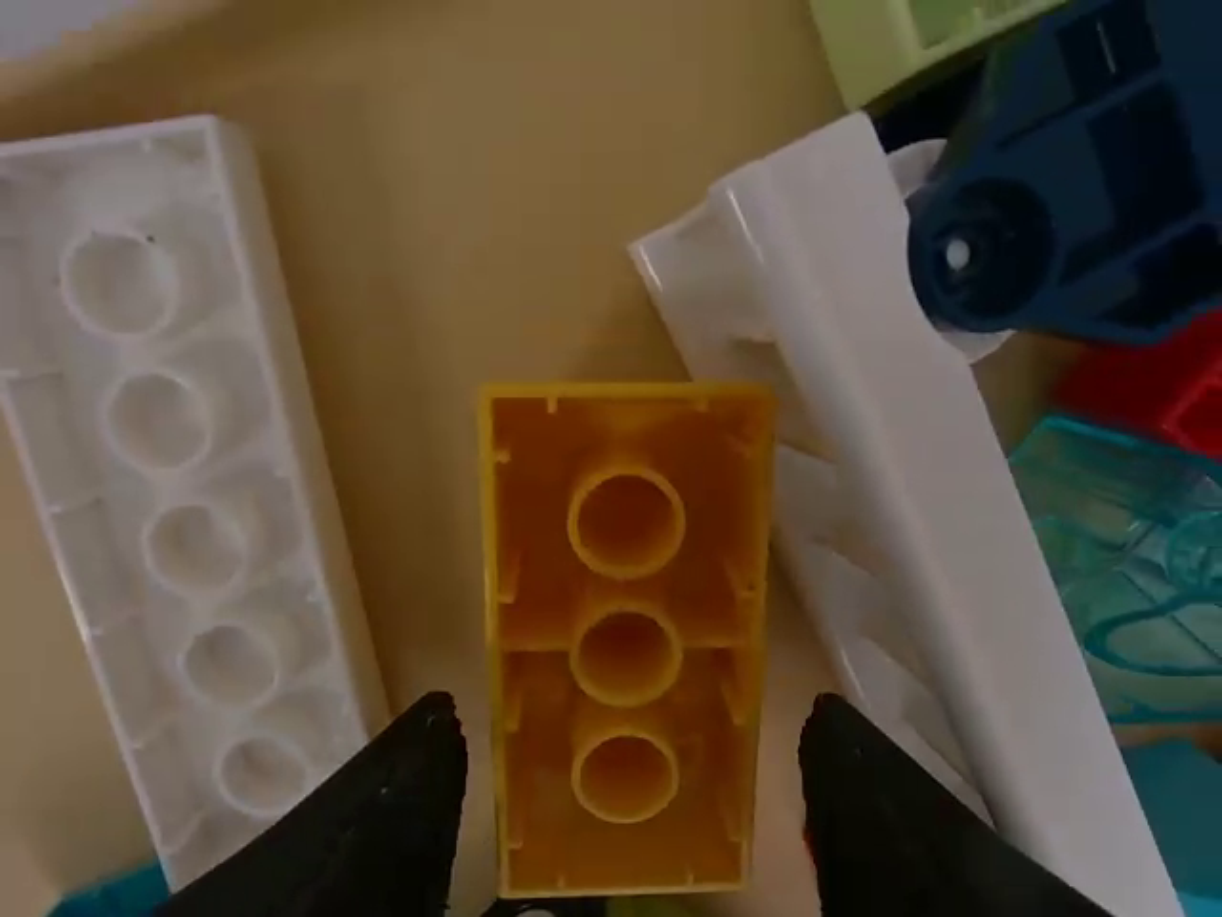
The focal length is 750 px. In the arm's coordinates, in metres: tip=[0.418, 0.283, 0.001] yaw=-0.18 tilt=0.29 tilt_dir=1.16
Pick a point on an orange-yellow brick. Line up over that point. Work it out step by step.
Orange-yellow brick: pixel (627, 660)
Spot straight below the gripper: (631, 736)
Error right in the image ≈ 0.000 m
Error up in the image ≈ 0.013 m
Image right, in the arm's axes = (cos(yaw), sin(yaw)) = (cos(-0.18), sin(-0.18)) = (0.984, -0.179)
Image up, in the arm's axes = (-sin(yaw), cos(yaw)) = (0.179, 0.984)
Move = error right × image right + error up × image up = 0.000 × (0.984, -0.179) + 0.013 × (0.179, 0.984) = (0.002, 0.013) m
Goal = tip + move = (0.418, 0.283) + (0.002, 0.013) = (0.420, 0.296) m
Length of the move = √(0.002² + 0.013²) = 0.013 m
Already lined up (within 0.02 m)? 0.013 < 0.02, so yes
